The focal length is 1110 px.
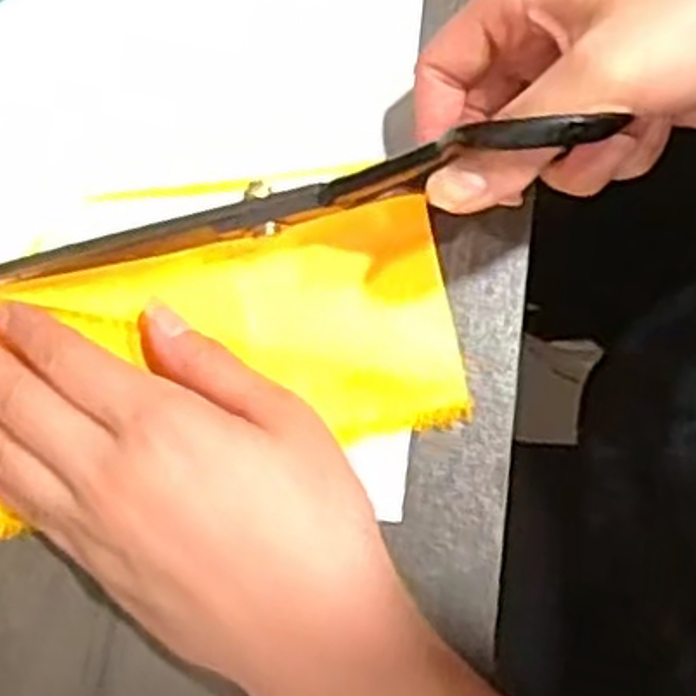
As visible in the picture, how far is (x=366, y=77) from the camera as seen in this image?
1.323 feet

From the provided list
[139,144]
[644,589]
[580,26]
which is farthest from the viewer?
[644,589]

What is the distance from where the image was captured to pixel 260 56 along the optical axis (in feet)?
1.340

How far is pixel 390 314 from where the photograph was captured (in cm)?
38.7

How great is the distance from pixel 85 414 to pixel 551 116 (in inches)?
6.54

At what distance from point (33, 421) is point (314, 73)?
16.0 cm

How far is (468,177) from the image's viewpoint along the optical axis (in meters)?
0.321

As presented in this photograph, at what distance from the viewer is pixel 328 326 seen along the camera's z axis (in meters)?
0.385

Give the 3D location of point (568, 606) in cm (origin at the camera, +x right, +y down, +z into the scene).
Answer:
(9.5, 11.0, 48.9)

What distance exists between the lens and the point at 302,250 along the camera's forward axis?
0.389 metres

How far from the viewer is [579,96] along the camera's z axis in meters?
0.303

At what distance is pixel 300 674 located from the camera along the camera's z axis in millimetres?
330

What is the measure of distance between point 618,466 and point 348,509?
0.190 metres

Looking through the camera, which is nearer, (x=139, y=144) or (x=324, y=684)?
(x=324, y=684)

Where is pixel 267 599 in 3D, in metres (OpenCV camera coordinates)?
(-0.023, 0.072, 0.330)

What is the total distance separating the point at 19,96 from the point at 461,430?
7.89 inches

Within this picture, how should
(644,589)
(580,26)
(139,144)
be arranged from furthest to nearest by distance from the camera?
(644,589), (139,144), (580,26)

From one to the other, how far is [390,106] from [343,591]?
175 mm

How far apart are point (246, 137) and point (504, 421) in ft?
0.454

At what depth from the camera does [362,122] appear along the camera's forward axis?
1.316 feet

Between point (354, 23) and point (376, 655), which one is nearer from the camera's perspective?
point (376, 655)

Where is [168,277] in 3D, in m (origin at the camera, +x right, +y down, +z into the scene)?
(-0.062, -0.025, 0.387)
